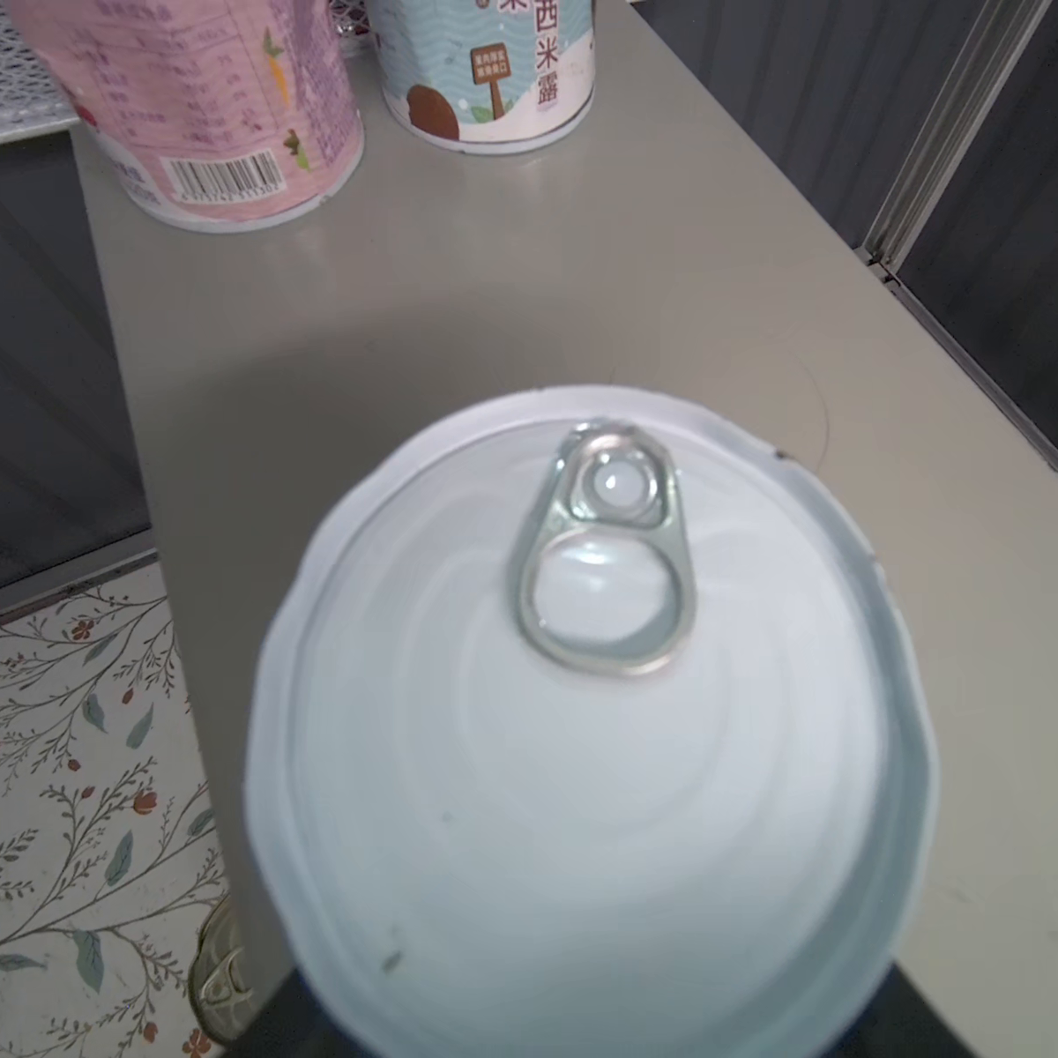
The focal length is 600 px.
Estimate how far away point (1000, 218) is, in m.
0.61
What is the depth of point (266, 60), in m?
0.15
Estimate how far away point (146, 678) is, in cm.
46.2
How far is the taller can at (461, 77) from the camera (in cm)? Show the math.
True span ≈ 6.8 cm
Opposite edges: (382, 77), (593, 77)
Apparent span = 593 − 382 = 211 px
Depth = focal length × true span / apparent span = 600 × 6.8 / 211 = 19.3 cm
